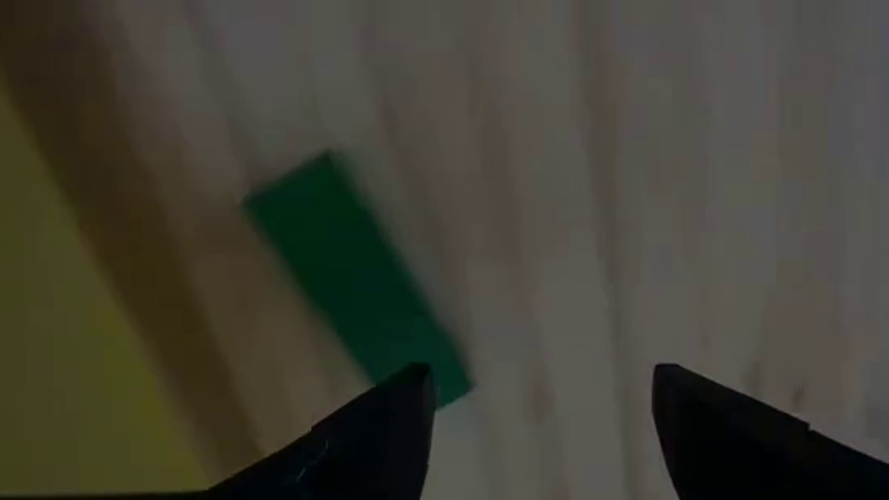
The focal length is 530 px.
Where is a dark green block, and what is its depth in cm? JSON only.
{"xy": [355, 276], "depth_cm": 14.0}
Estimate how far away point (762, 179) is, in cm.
16.6
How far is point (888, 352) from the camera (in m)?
0.197
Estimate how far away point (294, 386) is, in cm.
15.7
